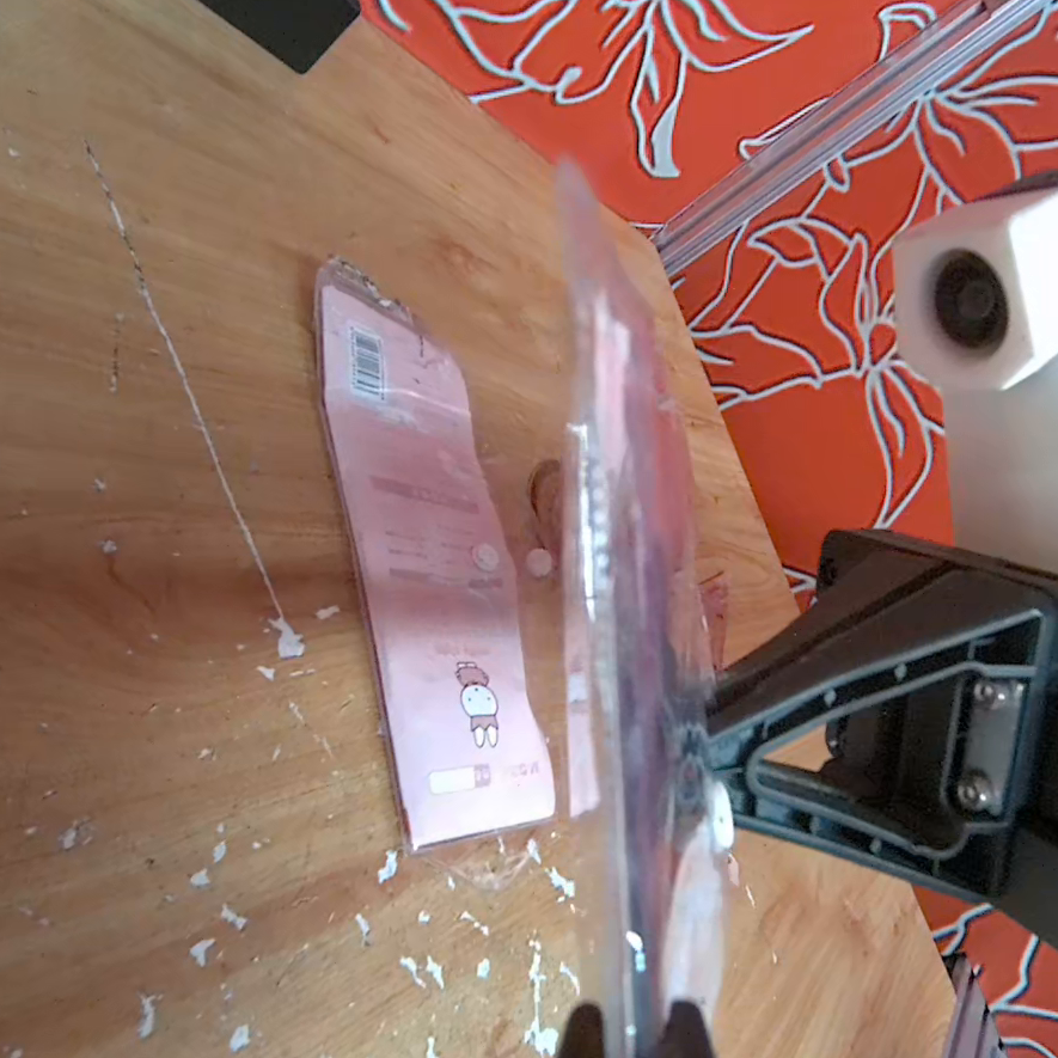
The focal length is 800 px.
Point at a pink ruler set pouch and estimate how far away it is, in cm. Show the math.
Position in the image: (422, 520)
Endpoints: (381, 297), (486, 832)
Span in the image = √((486 − 381)² + (832 − 297)²) = 545 px
True span ≈ 22.2 cm
Depth = focal length × true span / span in the image = 800 × 22.2 / 545 = 32.6 cm
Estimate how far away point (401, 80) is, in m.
0.492
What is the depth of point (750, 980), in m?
0.417
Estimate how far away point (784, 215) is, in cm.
84.1
